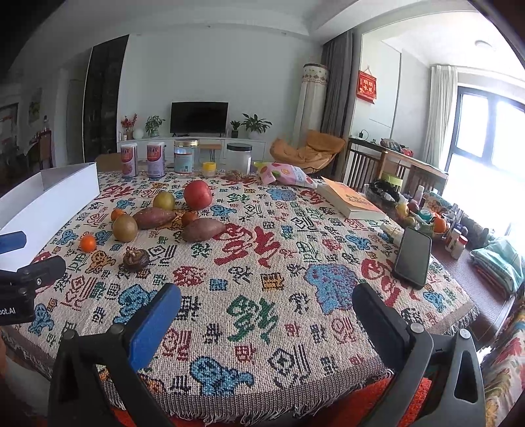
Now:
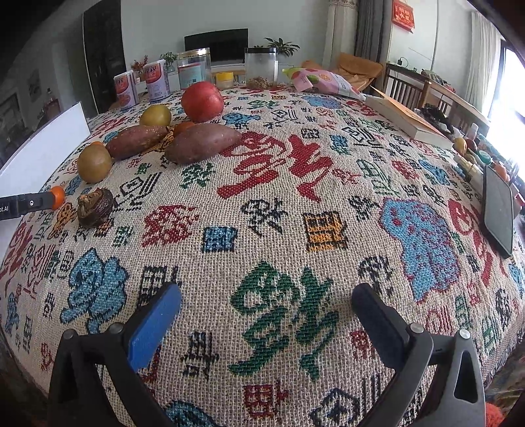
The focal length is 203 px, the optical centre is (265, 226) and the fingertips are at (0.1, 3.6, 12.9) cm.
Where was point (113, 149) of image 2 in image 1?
[139, 222]
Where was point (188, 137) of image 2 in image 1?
[195, 227]
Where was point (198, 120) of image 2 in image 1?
[195, 209]
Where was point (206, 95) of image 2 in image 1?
[201, 193]
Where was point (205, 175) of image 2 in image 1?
[205, 251]
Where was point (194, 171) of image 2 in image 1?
[198, 247]
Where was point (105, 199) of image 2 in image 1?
[146, 256]
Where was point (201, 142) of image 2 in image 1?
[203, 231]
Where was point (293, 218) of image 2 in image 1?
[256, 276]
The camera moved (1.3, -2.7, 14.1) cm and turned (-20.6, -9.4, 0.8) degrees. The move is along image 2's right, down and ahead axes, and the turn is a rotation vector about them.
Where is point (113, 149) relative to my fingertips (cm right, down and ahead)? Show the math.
Same point in image 1: (139, 222)
Lens distortion: too large to triangulate
Depth by eye ≈ 18.5 cm
Right of the camera ≈ -18.9 cm
Down from the camera ≈ -9.5 cm
Offset = (right, down, depth) - fingertips = (-18.9, -9.5, 18.5) - (0.1, 3.6, 12.9) = (-19.0, -13.1, 5.6) cm
If I closed now, would that point be between the fingertips? no
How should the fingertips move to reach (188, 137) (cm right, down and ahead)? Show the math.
Same point in image 1: (195, 227)
Lens distortion: too large to triangulate
Depth by eye ≈ 17.4 cm
Right of the camera ≈ -7.5 cm
Down from the camera ≈ -8.7 cm
Offset = (right, down, depth) - fingertips = (-7.5, -8.7, 17.4) - (0.1, 3.6, 12.9) = (-7.6, -12.3, 4.5) cm
If I closed now, would that point be between the fingertips? no
